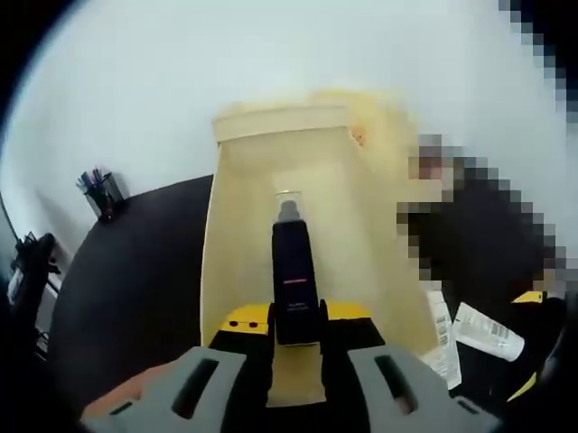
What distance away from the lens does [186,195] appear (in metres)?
0.34

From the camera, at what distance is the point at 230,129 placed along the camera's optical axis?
0.16 meters

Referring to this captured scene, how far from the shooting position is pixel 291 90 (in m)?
0.31

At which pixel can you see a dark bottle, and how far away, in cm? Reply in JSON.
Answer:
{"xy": [293, 281], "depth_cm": 11.1}

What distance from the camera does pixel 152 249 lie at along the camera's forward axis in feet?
0.75

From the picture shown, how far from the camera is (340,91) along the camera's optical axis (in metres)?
0.26

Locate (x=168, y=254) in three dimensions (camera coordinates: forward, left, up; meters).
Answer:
(0.218, 0.170, -0.052)

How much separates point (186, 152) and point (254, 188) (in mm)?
261

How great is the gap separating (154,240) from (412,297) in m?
0.33

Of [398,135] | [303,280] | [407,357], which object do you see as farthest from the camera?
[398,135]

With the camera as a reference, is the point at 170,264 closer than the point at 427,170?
Yes

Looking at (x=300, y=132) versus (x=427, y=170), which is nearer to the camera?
(x=300, y=132)

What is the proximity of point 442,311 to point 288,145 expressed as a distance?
0.21m

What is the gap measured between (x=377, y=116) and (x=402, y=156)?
0.08 m

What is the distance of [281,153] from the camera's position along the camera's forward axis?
0.601 feet

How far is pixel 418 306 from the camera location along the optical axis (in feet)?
0.28

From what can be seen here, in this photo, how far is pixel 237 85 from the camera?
287mm

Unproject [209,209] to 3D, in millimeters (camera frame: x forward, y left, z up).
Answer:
(123, 57, 5)
